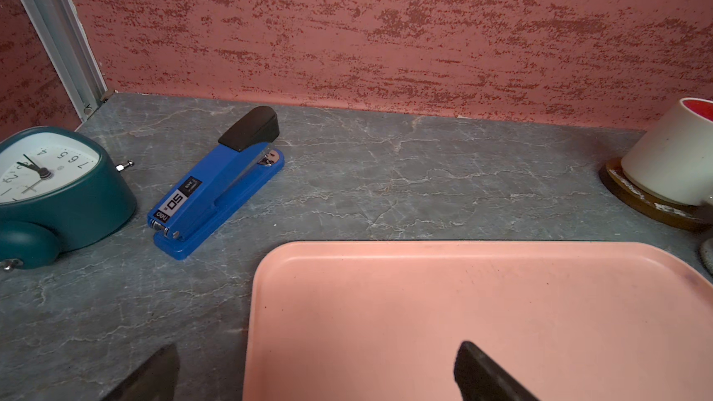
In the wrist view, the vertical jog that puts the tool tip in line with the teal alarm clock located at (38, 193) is 6 millimetres up.
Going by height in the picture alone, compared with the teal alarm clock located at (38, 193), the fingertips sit lower.
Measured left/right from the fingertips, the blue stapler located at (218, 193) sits 81 millimetres to the left.
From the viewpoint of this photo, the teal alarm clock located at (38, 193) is 190 millimetres away.
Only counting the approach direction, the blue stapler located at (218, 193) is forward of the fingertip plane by 155 millimetres.
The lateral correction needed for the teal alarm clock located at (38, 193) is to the left.
